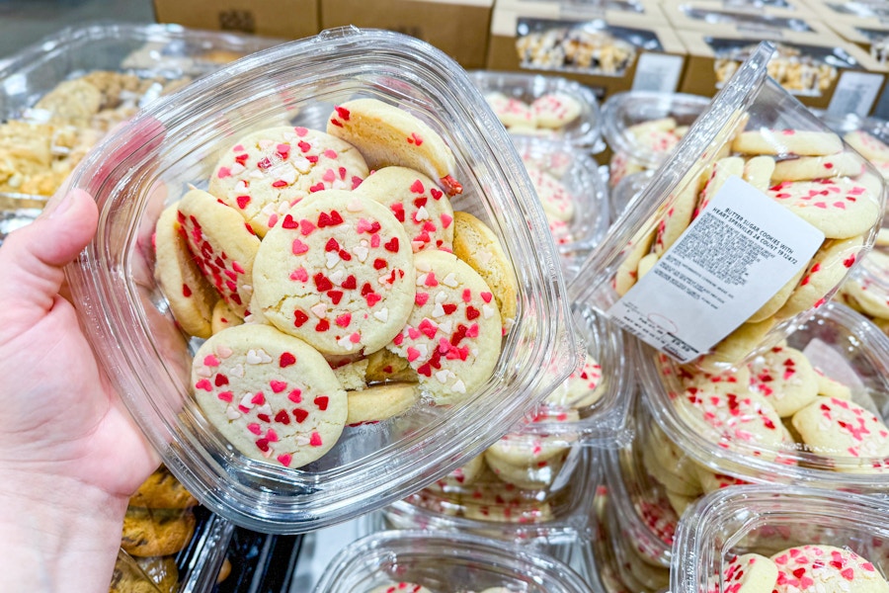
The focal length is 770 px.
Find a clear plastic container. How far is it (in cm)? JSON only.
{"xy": [170, 356], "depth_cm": 37.0}
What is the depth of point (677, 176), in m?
0.388
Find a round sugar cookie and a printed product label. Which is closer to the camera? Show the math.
Round sugar cookie: at (337, 273), depth ≈ 34.6 cm
Printed product label: at (718, 272), depth ≈ 38.8 cm
Compare the depths: 34.6 < 38.8
Closer to the camera: round sugar cookie
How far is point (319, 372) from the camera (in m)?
0.352
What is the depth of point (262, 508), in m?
0.356
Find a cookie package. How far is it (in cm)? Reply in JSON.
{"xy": [320, 277], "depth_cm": 34.5}
